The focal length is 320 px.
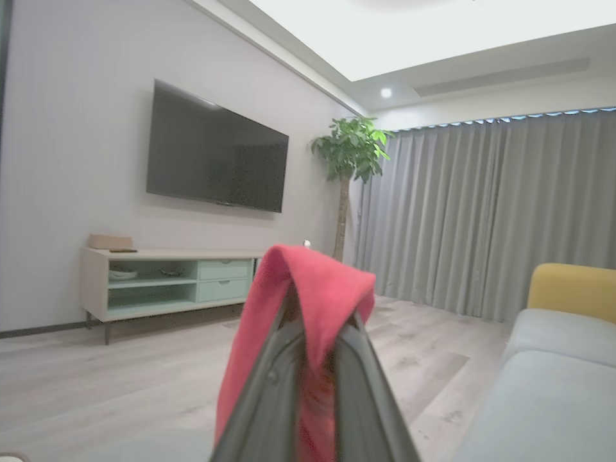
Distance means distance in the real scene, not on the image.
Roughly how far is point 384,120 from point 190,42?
246.7 cm

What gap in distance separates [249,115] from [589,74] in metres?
3.00

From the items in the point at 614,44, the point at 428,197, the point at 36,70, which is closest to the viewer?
the point at 36,70

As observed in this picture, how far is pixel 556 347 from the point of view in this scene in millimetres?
1195

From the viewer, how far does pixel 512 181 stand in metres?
3.11

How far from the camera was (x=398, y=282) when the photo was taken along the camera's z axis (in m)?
3.77

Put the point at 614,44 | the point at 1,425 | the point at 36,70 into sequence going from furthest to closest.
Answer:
the point at 614,44
the point at 36,70
the point at 1,425

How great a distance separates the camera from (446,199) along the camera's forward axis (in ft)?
11.48

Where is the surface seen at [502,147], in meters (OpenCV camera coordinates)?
(1.968, -0.840, 3.198)

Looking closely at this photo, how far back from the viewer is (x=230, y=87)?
2601mm

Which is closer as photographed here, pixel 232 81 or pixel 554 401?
pixel 554 401

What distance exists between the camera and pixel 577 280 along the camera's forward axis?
209.1 cm

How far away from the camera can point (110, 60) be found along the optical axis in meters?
1.97

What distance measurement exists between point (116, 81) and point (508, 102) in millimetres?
3402

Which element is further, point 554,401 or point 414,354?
point 414,354

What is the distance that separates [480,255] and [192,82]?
3.05 meters

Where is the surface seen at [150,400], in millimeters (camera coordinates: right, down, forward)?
(-631, 676, 1216)

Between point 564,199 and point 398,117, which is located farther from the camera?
point 398,117

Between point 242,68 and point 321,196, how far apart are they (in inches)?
56.33

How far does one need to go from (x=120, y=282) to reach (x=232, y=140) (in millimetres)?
1310

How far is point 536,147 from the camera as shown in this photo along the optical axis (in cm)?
301.4

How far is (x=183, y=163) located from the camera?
222.2cm

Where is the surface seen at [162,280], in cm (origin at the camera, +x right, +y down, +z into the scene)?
(-89.4, 30.3, 194.3)
